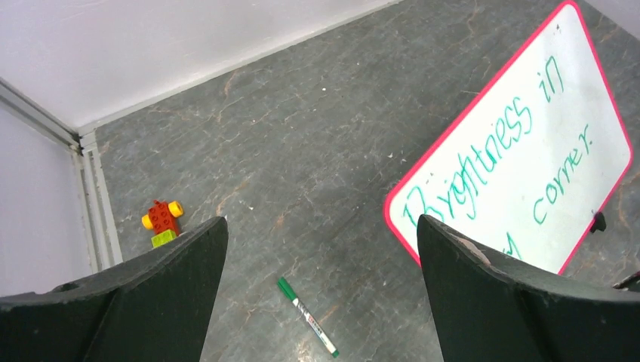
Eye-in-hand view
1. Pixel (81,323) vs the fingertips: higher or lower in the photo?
lower
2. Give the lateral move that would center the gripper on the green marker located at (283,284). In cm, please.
6.2 cm to the left
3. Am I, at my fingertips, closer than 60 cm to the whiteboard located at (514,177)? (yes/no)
yes
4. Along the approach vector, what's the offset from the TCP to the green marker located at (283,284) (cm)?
about 11.9 cm
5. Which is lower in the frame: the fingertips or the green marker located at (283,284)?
the green marker located at (283,284)
